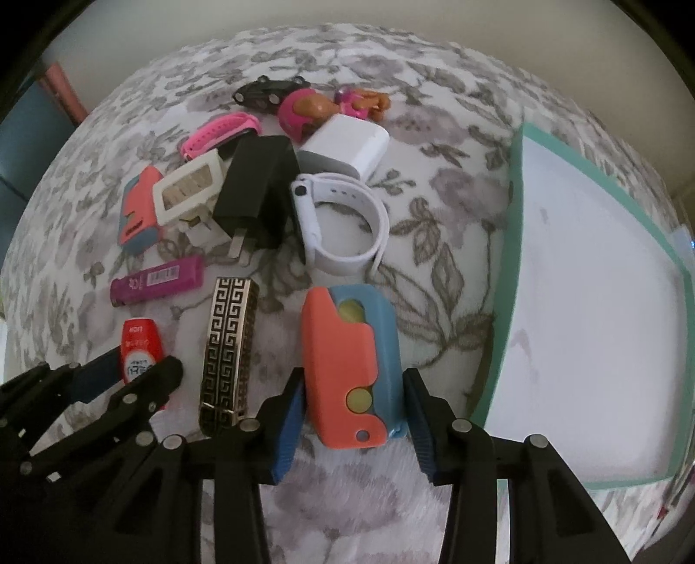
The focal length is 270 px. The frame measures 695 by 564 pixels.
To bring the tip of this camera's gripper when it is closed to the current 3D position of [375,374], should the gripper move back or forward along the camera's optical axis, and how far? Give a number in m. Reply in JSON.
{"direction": "back", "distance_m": 0.025}

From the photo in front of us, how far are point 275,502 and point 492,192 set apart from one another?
232 mm

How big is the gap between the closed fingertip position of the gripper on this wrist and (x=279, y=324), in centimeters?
4.7

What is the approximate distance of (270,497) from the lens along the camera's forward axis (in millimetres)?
109

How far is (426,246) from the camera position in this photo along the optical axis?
14.4 centimetres

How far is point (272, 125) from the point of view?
0.173 m

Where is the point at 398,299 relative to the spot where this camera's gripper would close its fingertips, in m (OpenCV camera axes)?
(0.023, -0.040, 0.007)

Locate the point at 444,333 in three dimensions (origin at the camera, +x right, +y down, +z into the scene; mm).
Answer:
(47, 14, 131)

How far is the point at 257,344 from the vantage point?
0.131 m

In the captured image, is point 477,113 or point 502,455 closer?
point 502,455

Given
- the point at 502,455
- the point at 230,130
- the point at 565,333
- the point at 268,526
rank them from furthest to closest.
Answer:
1. the point at 230,130
2. the point at 565,333
3. the point at 268,526
4. the point at 502,455

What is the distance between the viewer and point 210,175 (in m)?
0.131

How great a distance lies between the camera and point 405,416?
0.341 feet

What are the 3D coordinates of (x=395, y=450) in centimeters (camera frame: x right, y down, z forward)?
(2.1, 7.1, 11.6)

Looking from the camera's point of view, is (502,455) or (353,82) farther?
(353,82)

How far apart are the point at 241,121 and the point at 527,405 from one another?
0.277 meters

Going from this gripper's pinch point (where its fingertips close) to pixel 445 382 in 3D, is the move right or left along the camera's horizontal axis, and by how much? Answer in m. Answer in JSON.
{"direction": "right", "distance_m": 0.045}

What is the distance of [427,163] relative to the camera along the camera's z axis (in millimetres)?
160

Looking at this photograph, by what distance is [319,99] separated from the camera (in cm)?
13.4

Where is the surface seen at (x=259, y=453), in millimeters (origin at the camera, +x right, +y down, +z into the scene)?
(-27, 42, 65)

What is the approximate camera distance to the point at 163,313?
13.5 centimetres

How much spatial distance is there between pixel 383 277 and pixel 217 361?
0.308 ft

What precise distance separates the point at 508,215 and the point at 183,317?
0.207 meters

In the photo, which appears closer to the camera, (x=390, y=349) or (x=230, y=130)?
(x=390, y=349)

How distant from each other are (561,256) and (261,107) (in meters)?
0.258

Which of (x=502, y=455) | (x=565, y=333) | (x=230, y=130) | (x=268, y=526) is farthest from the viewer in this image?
(x=230, y=130)

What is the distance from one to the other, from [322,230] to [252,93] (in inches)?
5.95
